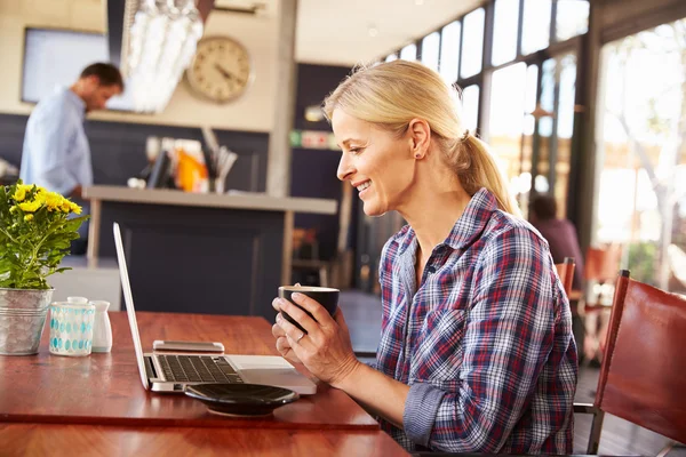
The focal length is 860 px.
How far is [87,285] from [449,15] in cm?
752

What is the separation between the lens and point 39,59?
7.88m

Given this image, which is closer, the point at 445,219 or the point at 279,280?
the point at 445,219

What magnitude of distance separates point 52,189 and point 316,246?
8049 mm

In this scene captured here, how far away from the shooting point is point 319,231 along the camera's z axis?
541 inches

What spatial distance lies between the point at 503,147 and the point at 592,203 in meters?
1.73

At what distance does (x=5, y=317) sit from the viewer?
1.41m

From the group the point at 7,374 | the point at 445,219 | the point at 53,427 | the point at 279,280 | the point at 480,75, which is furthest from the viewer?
the point at 480,75

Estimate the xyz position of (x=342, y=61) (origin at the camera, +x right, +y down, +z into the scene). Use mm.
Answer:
(-9, -2596, 13375)

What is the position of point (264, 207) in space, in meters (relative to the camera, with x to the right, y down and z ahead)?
(-0.39, -0.10, 4.25)

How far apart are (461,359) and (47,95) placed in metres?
7.28

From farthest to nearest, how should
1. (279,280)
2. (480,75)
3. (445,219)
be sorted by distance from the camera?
(480,75) → (279,280) → (445,219)

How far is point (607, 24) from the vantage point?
6.72 meters

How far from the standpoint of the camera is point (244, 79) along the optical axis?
8117 mm

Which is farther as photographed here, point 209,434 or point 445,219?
point 445,219

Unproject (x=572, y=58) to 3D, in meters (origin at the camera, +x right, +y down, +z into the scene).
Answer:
(1.91, -1.41, 7.18)

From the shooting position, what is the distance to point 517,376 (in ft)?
4.14

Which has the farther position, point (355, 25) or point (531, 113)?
point (355, 25)

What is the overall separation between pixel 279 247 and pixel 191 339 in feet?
8.58

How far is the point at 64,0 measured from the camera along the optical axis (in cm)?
796

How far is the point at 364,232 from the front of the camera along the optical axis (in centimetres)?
1364

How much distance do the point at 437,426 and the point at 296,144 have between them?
40.5 feet

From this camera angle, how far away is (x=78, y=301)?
4.95 ft
